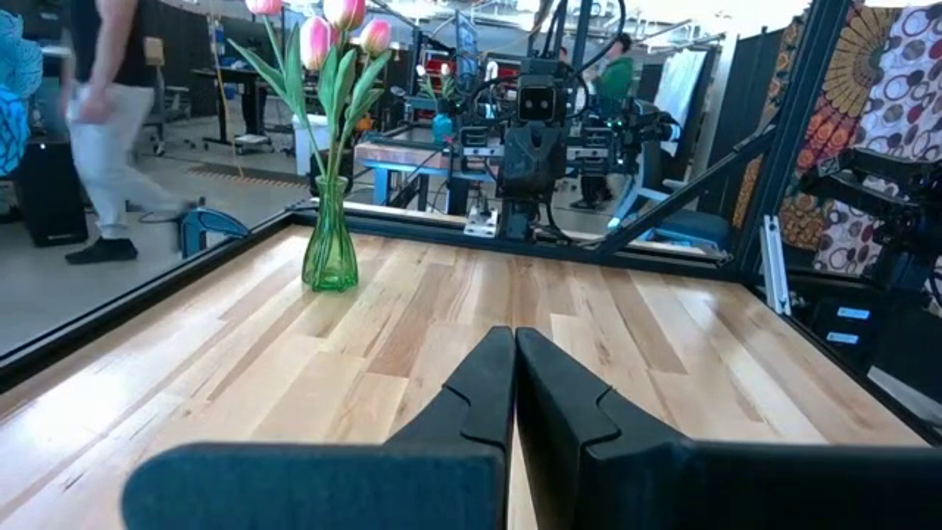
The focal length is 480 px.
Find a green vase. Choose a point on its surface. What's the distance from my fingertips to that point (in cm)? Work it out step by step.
Where the fingertips would meet: pixel (518, 352), depth ≈ 11.0 cm
Green vase: pixel (328, 274), depth ≈ 55.5 cm
Forward = object depth − fingertip depth = 55.5 − 11.0 = 44.5 cm
Right of the fingertips ≈ -17.9 cm
Down from the fingertips ≈ -1.3 cm
Straight-line distance = √(forward² + right² + down²) = √(44.5² + (-17.9)² + (-1.3)²) = 48.0 cm
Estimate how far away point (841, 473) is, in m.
0.04
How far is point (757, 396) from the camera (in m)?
0.45
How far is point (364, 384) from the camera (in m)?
0.40
